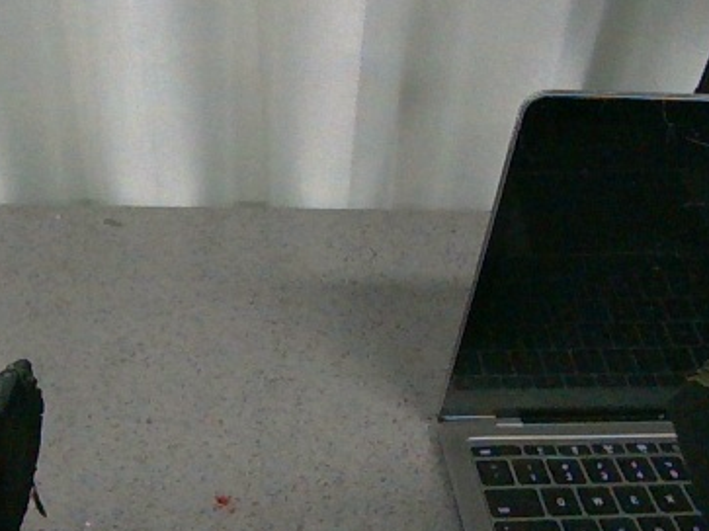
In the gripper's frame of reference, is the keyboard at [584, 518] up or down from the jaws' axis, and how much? You'd move 0.241 m down.
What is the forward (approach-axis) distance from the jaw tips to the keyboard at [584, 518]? I'd say 0.177 m.
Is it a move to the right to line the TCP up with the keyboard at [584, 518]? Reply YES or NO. YES
